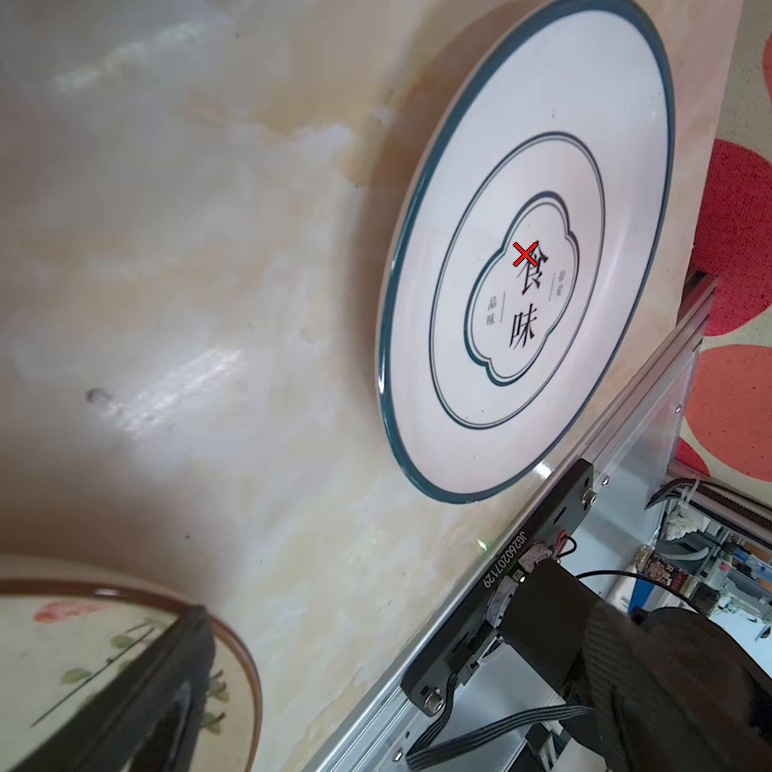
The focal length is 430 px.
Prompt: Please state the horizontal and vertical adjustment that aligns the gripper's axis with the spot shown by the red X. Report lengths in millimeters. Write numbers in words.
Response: Right by fifty-two millimetres, then up by fifty-one millimetres.

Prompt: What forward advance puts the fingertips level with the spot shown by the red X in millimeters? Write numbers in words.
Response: One hundred fifteen millimetres.

